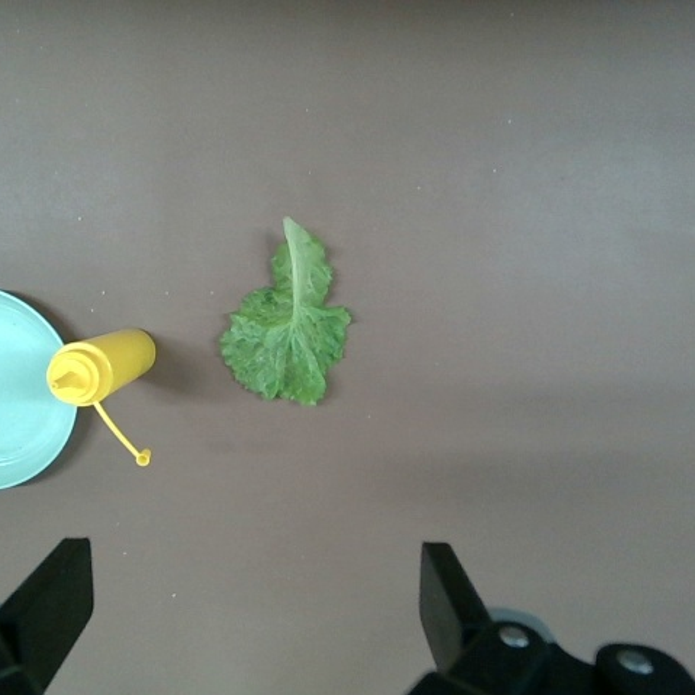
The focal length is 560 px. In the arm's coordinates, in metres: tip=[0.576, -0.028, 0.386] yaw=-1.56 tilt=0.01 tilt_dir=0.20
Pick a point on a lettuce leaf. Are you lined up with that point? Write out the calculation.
Lettuce leaf: pixel (283, 341)
Where the gripper would land: (283, 370)
Offset right in the image ≈ 0.000 m
Offset up in the image ≈ 0.028 m
Image right, in the arm's axes = (cos(yaw), sin(yaw)) = (cos(-1.56), sin(-1.56)) = (0.011, -1.000)
Image up, in the arm's axes = (-sin(yaw), cos(yaw)) = (1.000, 0.011)
Move = offset right × image right + offset up × image up = 0.000 × (0.011, -1.000) + 0.028 × (1.000, 0.011) = (0.028, 0.000) m
Target = tip + move = (0.576, -0.028) + (0.028, 0.000) = (0.604, -0.028) m
Distance to move = √(0.028² + 0.000²) = 0.028 m
Lined up (within 0.02 m)? 0.028 ≥ 0.02, so no
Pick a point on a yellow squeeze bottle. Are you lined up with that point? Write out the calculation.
Yellow squeeze bottle: pixel (89, 369)
Where the gripper would land: (283, 370)
Offset right in the image ≈ -0.134 m
Offset up in the image ≈ 0.023 m
Image right, in the arm's axes = (cos(yaw), sin(yaw)) = (cos(-1.56), sin(-1.56)) = (0.011, -1.000)
Image up, in the arm's axes = (-sin(yaw), cos(yaw)) = (1.000, 0.011)
Move = offset right × image right + offset up × image up = -0.134 × (0.011, -1.000) + 0.023 × (1.000, 0.011) = (0.022, 0.134) m
Target = tip + move = (0.576, -0.028) + (0.022, 0.134) = (0.598, 0.106) m
Distance to move = √(0.022² + 0.134²) = 0.136 m
Lined up (within 0.02 m)? 0.136 ≥ 0.02, so no
